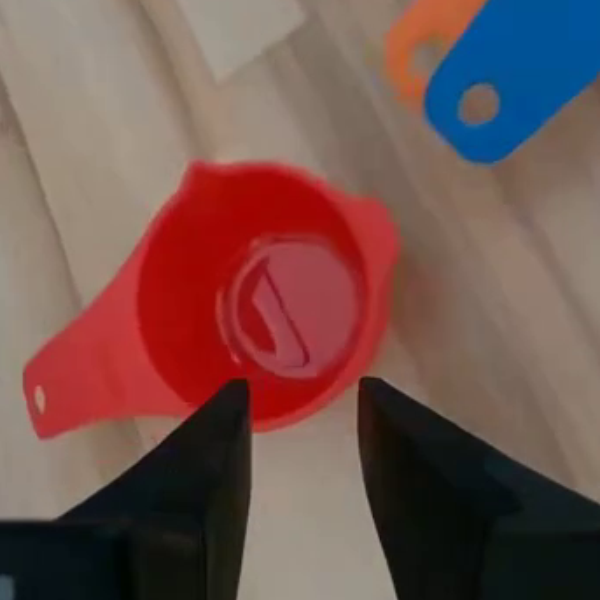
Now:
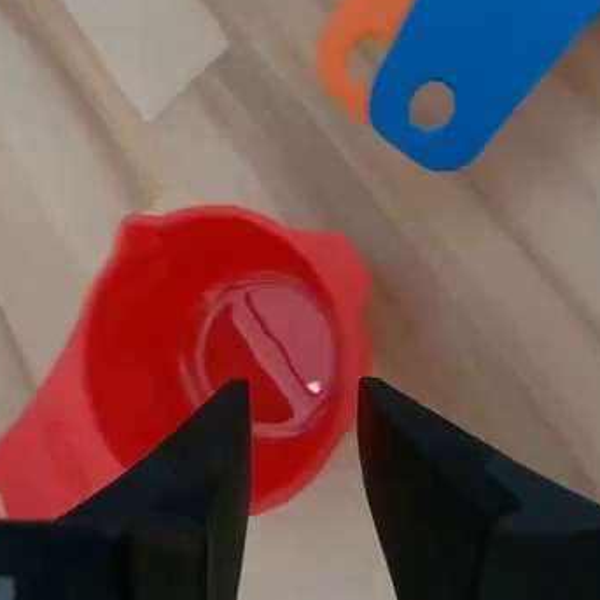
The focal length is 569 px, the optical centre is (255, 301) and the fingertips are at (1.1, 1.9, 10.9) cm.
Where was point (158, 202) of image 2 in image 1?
[218, 155]
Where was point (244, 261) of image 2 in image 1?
[290, 217]
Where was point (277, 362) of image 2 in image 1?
[301, 315]
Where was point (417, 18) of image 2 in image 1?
[480, 26]
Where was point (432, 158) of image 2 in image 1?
[471, 151]
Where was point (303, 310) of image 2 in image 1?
[334, 271]
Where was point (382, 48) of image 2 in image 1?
[444, 47]
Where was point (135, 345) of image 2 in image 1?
[183, 277]
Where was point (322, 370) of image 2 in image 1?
[343, 329]
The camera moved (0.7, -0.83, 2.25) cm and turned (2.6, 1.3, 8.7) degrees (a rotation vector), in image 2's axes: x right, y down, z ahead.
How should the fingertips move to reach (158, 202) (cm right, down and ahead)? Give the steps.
Match in image 1: (218, 155)
Lens distortion: small
Corrected for the turn = (218, 155) rotated by (-2.6, -1.3, -8.7) degrees = (186, 190)
Disparity in x = 186 − 158 = 28 px
Pixels from centre = 186 − 255 = -69 px
Depth = (focal length × move right − pixels from centre × move ahead) / disparity = (569 × 0.7 − (-69) × 2.25) / 28 = (398.3 − (-155.25)) / 28 = 553.55 / 28 = 19.8 cm
Right of the camera = (x − centre x) × depth / focal length = (158 − 255) × 19.8 / 569 = -3.4 cm
Down from the camera = (y − centre y) × depth / focal length = (202 − 301) × 19.8 / 569 = -3.4 cm
From the fingertips = (right, down, depth) − fingertips = (-3.4, -3.4, 19.8) − (1.1, 1.9, 10.9) = (-4.5, -5.3, 8.9) cm
Would the fingertips close on that exact spot? no
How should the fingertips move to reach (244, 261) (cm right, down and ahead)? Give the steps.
Match in image 1: (290, 217)
Lens distortion: small
Corrected for the turn = (290, 217) rotated by (-2.6, -1.3, -8.7) degrees = (266, 240)
Disparity in x = 266 − 244 = 22 px
Pixels from centre = 266 − 255 = 11 px
Depth = (focal length × move right − pixels from centre × move ahead) / disparity = (569 × 0.7 − 11 × 2.25) / 22 = (398.3 − 24.75) / 22 = 373.55 / 22 = 17.0 cm
Right of the camera = (x − centre x) × depth / focal length = (244 − 255) × 17.0 / 569 = -0.3 cm
Down from the camera = (y − centre y) × depth / focal length = (261 − 301) × 17.0 / 569 = -1.2 cm
From the fingertips = (right, down, depth) − fingertips = (-0.3, -1.2, 17.0) − (1.1, 1.9, 10.9) = (-1.4, -3.1, 6.1) cm
Would the fingertips close on that exact spot? no
